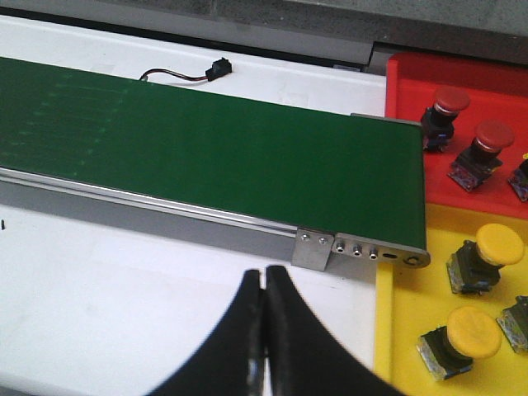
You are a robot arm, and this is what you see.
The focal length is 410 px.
tool tip to the yellow button seen at (473,333) along axis: 14.3 cm
the red button seen at (451,98) left or right of hand: Right
Aim at the yellow button seen at (473,333) image vertical direction: Down
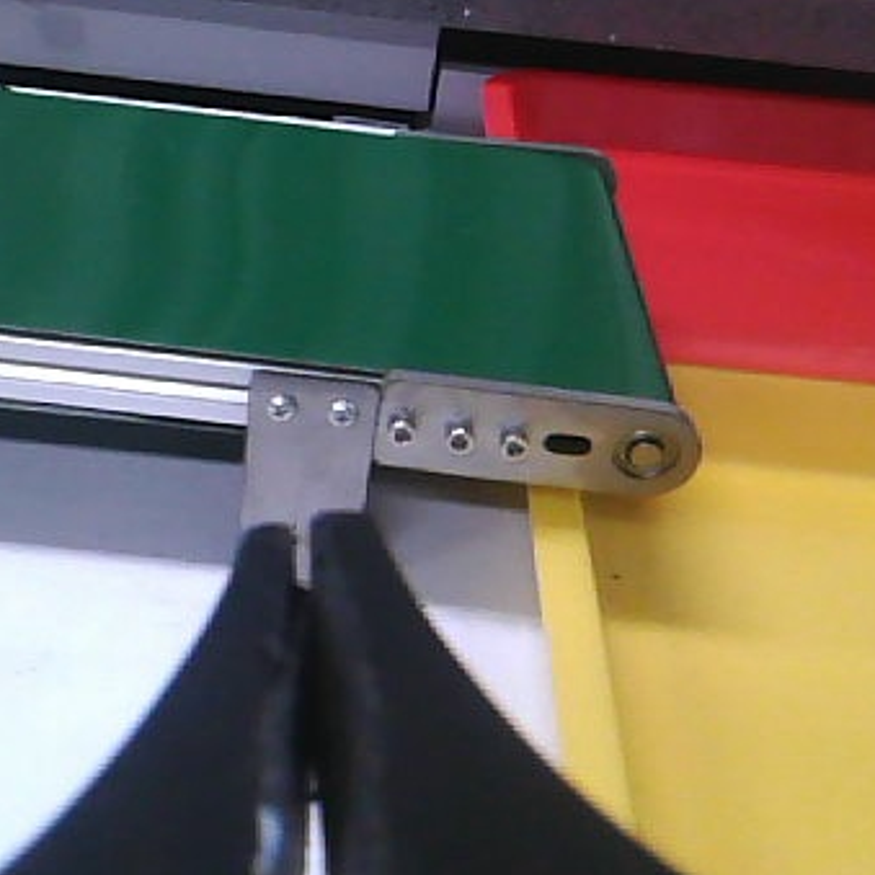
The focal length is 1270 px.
tool tip to the yellow tray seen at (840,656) along axis: 18.6 cm
the yellow tray left or right of hand: Right
Aim at the yellow tray image vertical direction: Down
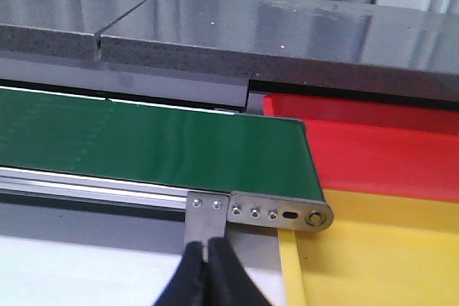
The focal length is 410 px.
tool tip to the yellow tray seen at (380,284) along axis: 18.7 cm
the yellow tray left or right of hand: Right
Aim at the yellow tray image vertical direction: Down
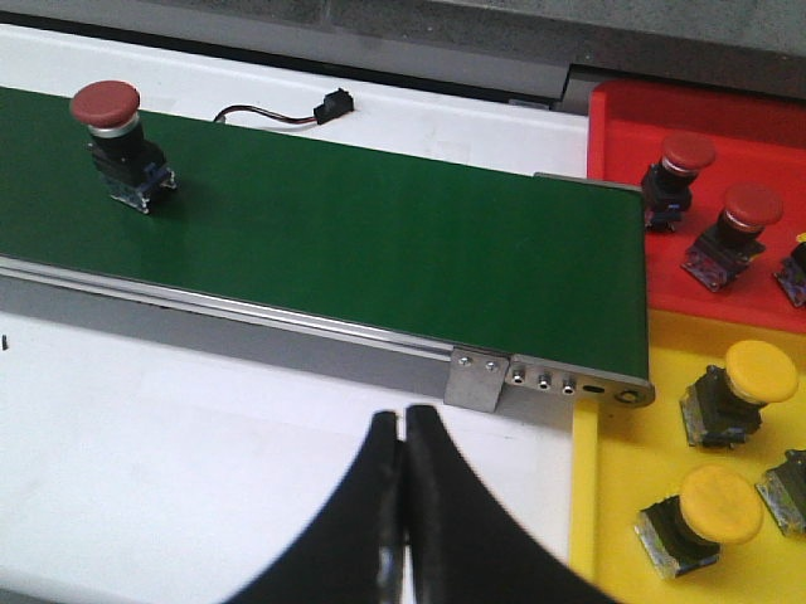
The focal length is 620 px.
tool tip to the red button seen at (107,103) along axis: 26.5 cm
the red button seen at (107,103) left or right of hand: Left
Aim at the yellow tray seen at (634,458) image vertical direction: Down
